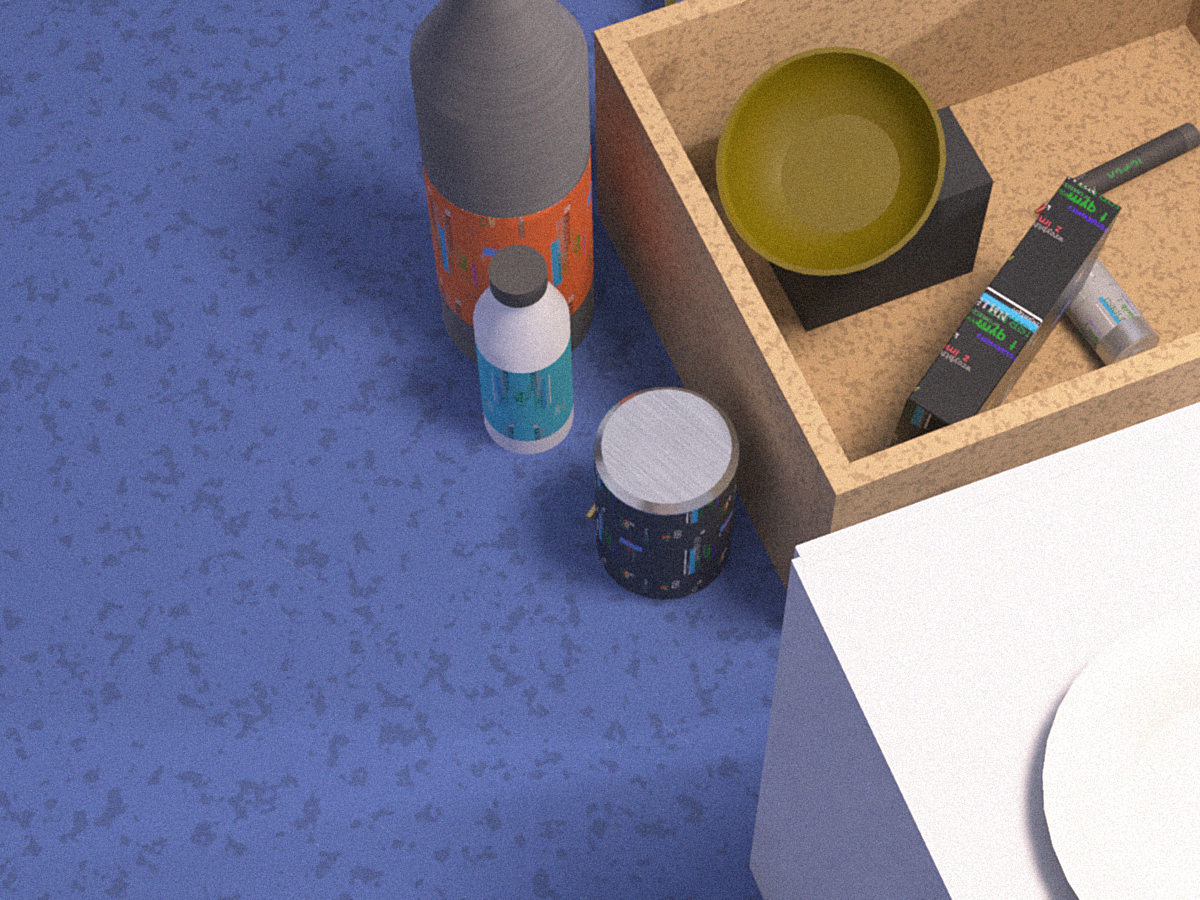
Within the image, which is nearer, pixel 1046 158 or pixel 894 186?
pixel 894 186

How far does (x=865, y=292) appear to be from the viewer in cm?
133.3

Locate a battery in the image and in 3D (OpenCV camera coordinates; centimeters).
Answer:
(1110, 318), at (28.5, -7.3, 131.1)

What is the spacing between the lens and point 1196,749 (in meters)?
0.842

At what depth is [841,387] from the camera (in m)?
1.328

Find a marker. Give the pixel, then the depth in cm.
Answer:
[1139, 160], 138.2 cm

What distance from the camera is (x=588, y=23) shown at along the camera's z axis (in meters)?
1.459

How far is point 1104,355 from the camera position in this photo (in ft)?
4.315

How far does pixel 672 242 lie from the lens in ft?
4.068

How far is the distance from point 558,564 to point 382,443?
0.125 m

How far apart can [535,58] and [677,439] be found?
0.207 m

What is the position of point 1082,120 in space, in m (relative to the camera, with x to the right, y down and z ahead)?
(0.291, -0.199, 1.415)

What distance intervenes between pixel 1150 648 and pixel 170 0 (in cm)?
85.4

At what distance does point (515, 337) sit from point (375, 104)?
28.1 cm

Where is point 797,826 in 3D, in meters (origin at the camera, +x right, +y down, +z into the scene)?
(0.088, 0.167, 1.043)

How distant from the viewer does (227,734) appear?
1235 millimetres

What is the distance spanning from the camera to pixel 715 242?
1176 mm

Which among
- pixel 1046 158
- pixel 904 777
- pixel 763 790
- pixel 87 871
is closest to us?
pixel 904 777
